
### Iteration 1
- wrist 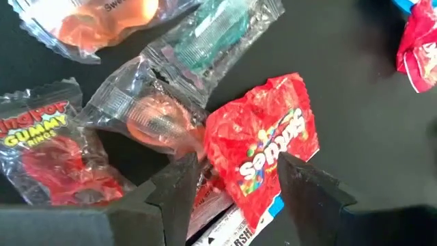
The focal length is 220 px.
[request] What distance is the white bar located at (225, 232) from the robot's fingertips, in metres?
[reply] 0.049 m

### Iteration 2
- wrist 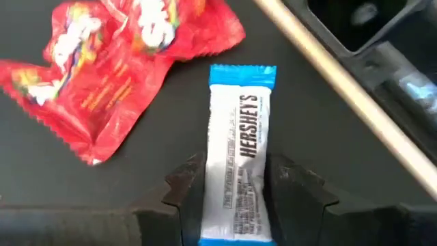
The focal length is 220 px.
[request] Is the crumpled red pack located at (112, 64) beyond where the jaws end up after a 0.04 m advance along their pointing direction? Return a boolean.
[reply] false
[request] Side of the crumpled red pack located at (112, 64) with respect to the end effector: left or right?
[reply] left

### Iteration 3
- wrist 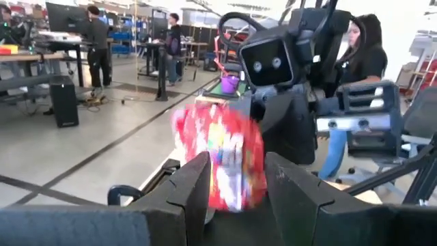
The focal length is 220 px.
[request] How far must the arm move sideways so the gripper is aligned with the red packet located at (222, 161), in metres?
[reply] 0.008 m left
